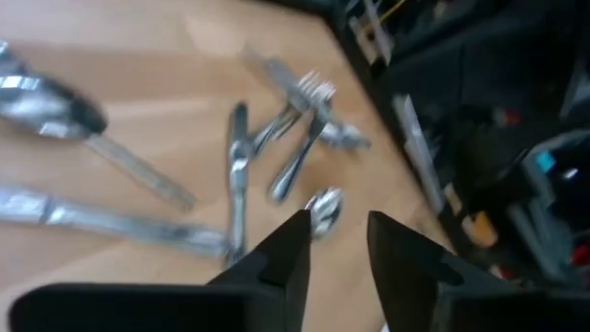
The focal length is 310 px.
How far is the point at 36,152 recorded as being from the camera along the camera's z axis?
178 mm

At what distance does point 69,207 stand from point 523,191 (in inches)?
36.19

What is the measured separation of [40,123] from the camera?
18.2cm

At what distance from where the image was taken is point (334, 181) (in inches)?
14.91

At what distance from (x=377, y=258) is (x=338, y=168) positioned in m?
0.307

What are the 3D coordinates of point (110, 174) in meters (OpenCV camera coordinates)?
(-0.119, 0.006, 0.201)

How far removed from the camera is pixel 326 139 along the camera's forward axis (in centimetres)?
40.0

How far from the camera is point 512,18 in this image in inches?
5.09

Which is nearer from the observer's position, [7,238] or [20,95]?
[7,238]

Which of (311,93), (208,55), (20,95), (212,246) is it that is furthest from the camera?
(311,93)

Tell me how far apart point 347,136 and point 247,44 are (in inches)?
6.89

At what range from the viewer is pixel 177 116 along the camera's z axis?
259 mm

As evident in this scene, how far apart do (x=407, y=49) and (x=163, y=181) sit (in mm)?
180

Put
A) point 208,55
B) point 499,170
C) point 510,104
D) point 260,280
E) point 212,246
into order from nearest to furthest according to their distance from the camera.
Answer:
1. point 260,280
2. point 510,104
3. point 212,246
4. point 208,55
5. point 499,170

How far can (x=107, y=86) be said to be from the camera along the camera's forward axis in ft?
0.745

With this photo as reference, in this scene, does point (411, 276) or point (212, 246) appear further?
point (212, 246)

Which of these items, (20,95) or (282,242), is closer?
(282,242)

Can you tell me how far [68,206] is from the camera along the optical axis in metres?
0.176

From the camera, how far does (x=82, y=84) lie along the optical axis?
8.46 inches

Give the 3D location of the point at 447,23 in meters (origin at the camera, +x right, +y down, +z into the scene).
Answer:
(0.075, -0.070, 0.150)

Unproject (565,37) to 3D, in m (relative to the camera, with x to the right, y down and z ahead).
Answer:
(0.110, -0.052, 0.123)

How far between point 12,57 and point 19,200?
0.093 metres

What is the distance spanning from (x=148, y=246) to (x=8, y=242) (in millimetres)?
66
